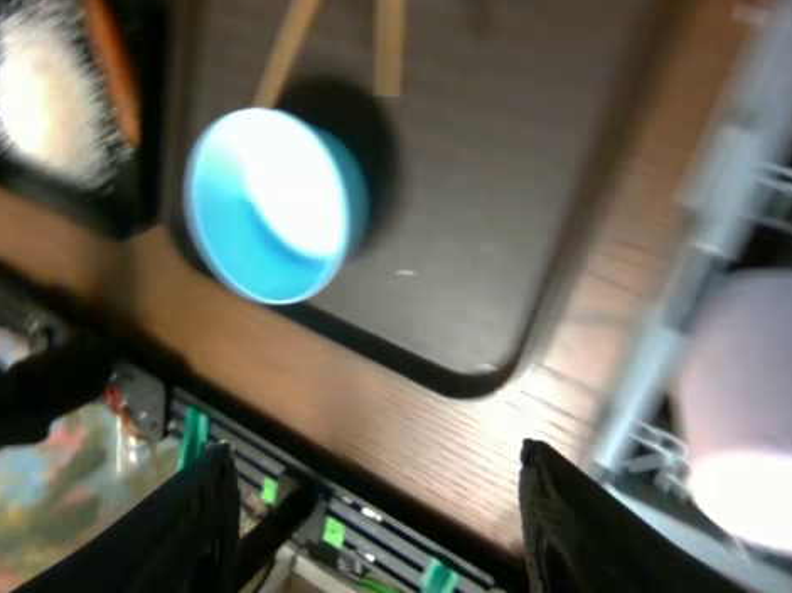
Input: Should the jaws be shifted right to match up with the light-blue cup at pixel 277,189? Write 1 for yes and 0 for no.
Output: 0
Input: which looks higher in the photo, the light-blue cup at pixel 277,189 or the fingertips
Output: the light-blue cup at pixel 277,189
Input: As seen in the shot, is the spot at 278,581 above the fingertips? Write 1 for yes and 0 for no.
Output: 0
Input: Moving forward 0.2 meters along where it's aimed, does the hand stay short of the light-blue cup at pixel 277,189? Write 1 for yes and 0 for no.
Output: 1
